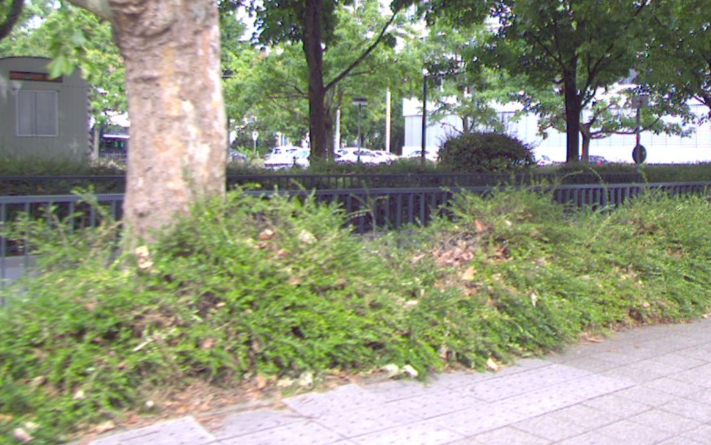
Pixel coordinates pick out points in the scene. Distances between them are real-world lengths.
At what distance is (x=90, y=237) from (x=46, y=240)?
0.23 meters

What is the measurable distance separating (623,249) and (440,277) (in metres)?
2.02

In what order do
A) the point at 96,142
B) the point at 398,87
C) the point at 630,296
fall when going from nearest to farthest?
the point at 630,296, the point at 398,87, the point at 96,142

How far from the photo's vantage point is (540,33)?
2300 cm

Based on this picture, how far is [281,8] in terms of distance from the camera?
2017cm

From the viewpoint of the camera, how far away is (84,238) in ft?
16.2

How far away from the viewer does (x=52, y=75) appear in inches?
198

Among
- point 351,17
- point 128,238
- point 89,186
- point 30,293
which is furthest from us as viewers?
point 351,17

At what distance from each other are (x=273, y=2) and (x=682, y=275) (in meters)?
16.7

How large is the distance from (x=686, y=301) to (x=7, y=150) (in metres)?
8.79

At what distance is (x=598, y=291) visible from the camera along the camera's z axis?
6.47 metres

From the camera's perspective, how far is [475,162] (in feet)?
53.8

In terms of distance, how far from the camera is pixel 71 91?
192 ft

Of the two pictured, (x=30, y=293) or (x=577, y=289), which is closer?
(x=30, y=293)

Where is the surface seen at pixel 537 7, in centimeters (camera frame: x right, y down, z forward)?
(474, -536, 2125)

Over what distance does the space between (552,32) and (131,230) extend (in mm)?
19094

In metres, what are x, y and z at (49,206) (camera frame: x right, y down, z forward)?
(-1.77, -0.09, 5.01)

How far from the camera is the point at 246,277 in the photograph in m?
4.58

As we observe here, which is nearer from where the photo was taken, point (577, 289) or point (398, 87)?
point (577, 289)

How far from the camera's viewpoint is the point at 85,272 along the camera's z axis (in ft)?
14.7

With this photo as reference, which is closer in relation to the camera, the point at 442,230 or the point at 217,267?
the point at 217,267

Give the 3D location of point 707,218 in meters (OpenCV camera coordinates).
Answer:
(3.60, -0.04, 8.40)

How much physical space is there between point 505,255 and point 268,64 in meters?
23.3
